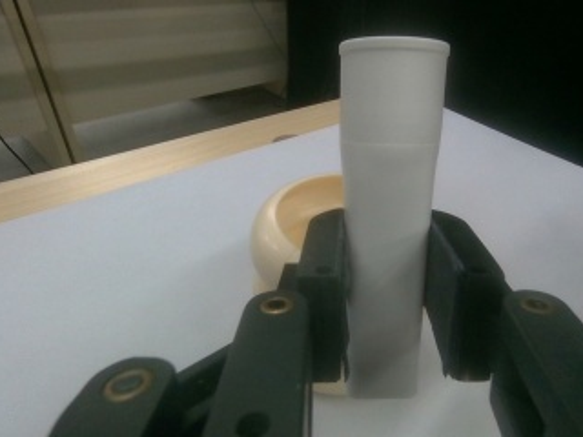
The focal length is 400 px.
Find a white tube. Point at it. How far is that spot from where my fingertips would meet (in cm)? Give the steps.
Where the fingertips would meet: at (380, 244), depth ≈ 11.4 cm
White tube: at (392, 66), depth ≈ 7.5 cm
Ahead = object depth − fingertip depth = 7.5 − 11.4 = -3.9 cm
Right of the fingertips ≈ -0.1 cm
Down from the fingertips ≈ -3.6 cm
Straight-line distance = √(ahead² + right² + down²) = √((-3.9)² + (-0.1)² + (-3.6)²) = 5.3 cm
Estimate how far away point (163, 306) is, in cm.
26.5
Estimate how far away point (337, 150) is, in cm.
46.7
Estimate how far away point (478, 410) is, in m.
0.233
